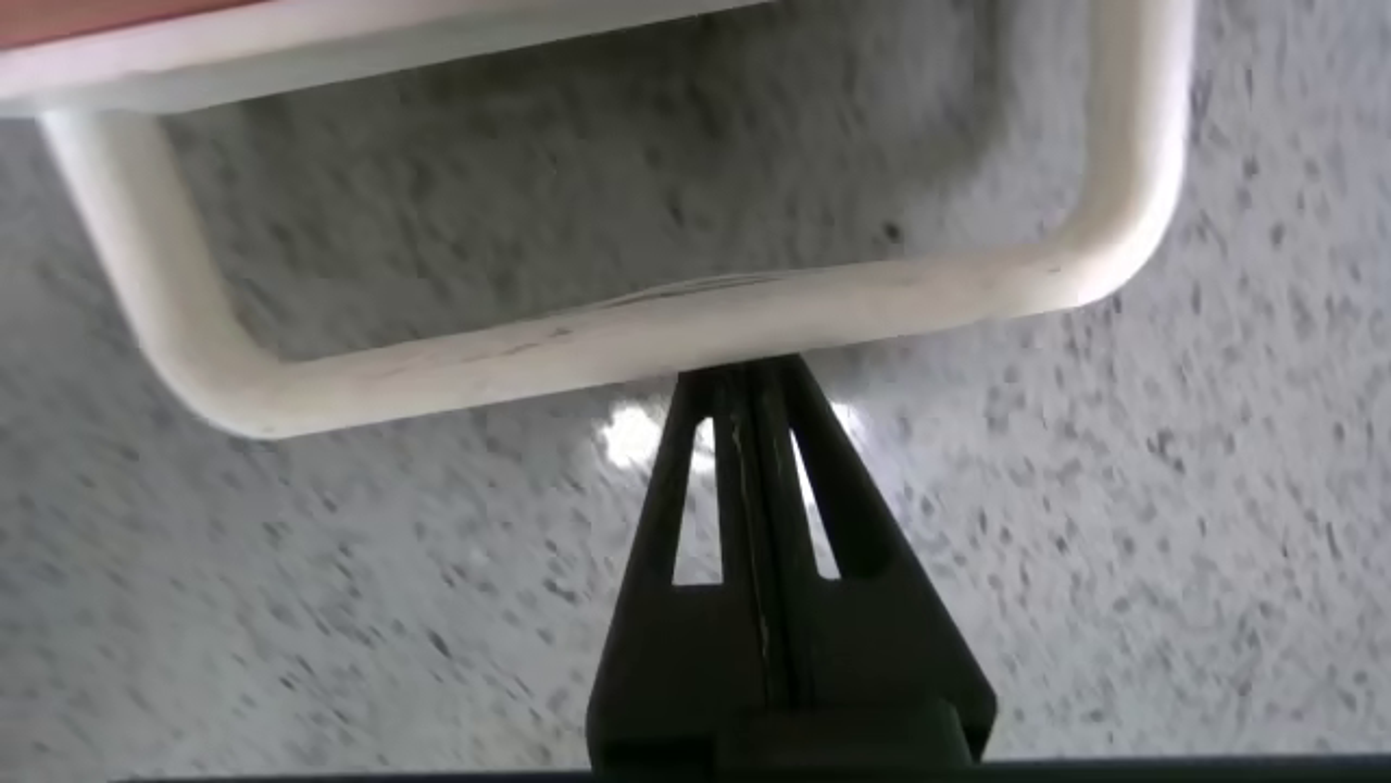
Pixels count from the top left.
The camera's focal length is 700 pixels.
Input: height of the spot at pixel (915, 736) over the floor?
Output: about 98 millimetres
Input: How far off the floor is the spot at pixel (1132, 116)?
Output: about 39 millimetres
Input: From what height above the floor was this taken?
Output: about 142 millimetres
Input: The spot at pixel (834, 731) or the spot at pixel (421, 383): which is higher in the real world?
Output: the spot at pixel (834, 731)
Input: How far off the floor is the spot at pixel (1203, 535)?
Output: about 0 millimetres
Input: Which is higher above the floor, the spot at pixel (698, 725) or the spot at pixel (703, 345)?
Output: the spot at pixel (698, 725)
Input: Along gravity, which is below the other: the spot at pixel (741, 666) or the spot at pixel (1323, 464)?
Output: the spot at pixel (1323, 464)
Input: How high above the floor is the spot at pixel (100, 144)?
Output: about 25 millimetres
